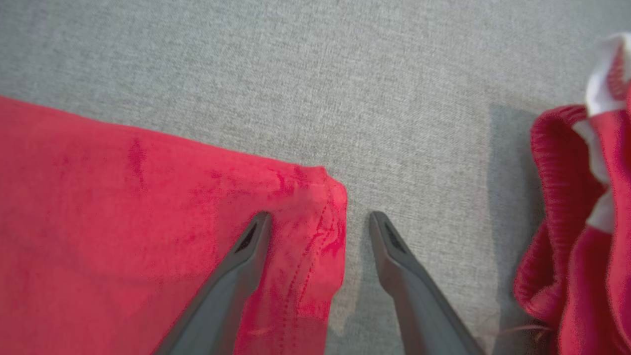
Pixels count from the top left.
(1) From where this photo was taken, how far away is pixel (288, 146)? No need to be exact. Write numbers in words.
Solution: Ten centimetres
(2) Give me the depth of pixel (312, 281). No need to be exact. Write numbers in words.
Solution: Nine centimetres
(3) Please report the distance between the lens and pixel (143, 247). No need to be exact. Write numbers in words.
Solution: Nine centimetres
(4) Distance of pixel (383, 72) relative to pixel (312, 281)? No need to be exact. Write numbers in words.
Solution: Ten centimetres
